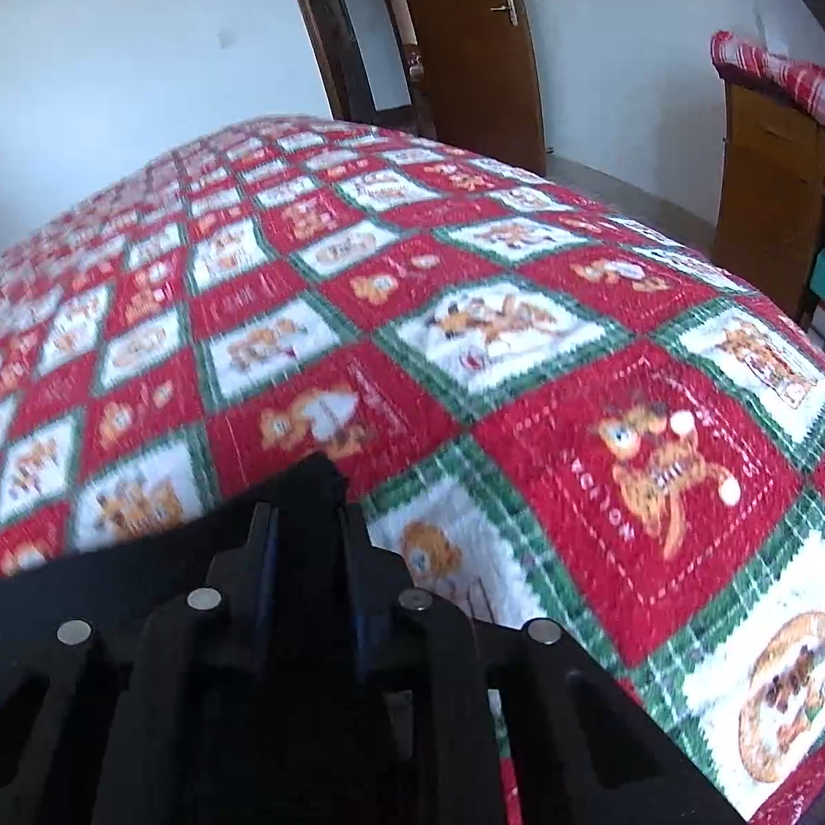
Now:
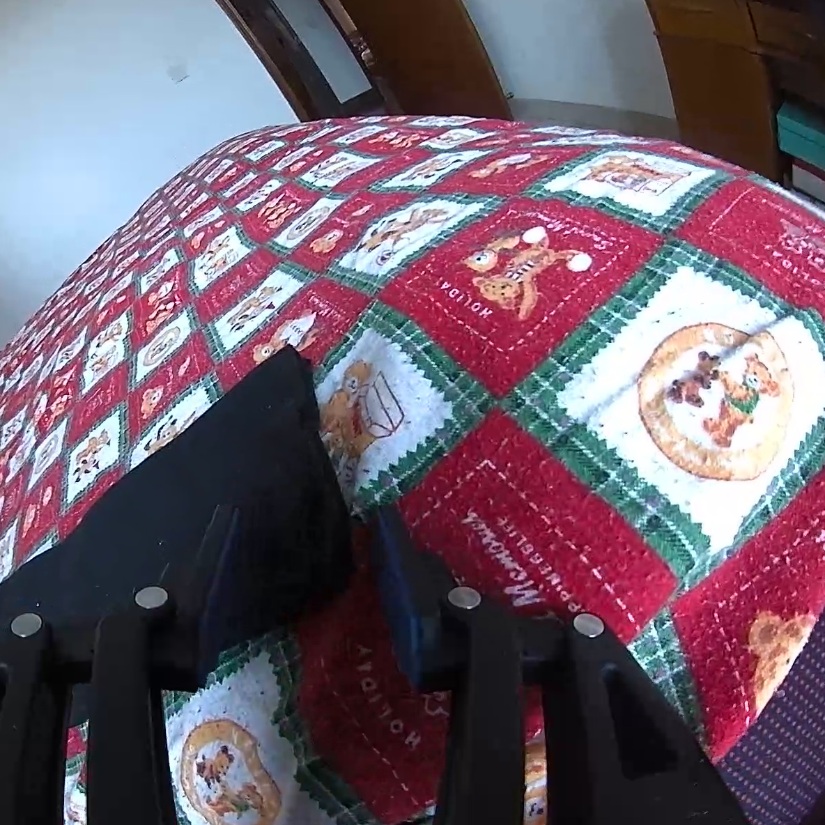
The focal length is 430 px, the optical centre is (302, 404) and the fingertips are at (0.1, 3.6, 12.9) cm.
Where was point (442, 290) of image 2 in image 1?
[572, 472]
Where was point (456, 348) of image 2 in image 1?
[584, 574]
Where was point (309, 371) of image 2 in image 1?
[347, 501]
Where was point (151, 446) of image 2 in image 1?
[107, 504]
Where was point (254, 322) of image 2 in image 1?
[264, 367]
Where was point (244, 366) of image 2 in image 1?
[248, 439]
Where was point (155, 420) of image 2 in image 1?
[117, 462]
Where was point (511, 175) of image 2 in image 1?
[631, 296]
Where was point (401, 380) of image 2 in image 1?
[510, 606]
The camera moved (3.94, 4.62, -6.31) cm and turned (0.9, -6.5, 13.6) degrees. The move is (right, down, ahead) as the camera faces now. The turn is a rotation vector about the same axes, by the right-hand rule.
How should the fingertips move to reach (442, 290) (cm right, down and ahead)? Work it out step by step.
Same point in image 1: (572, 472)
Lens distortion: too large to triangulate
Depth ≈ 16.3 cm
Right of the camera ≈ 5.6 cm
Down from the camera ≈ -4.6 cm
Offset = (right, down, depth) − fingertips = (5.6, -4.6, 16.3) − (0.1, 3.6, 12.9) = (5.5, -8.2, 3.4) cm
Between the fingers? no
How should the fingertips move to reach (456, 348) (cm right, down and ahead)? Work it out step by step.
Same point in image 1: (584, 574)
Lens distortion: too large to triangulate
Depth ≈ 14.1 cm
Right of the camera ≈ 5.3 cm
Down from the camera ≈ -1.9 cm
Offset = (right, down, depth) − fingertips = (5.3, -1.9, 14.1) − (0.1, 3.6, 12.9) = (5.2, -5.5, 1.2) cm
Between the fingers? no
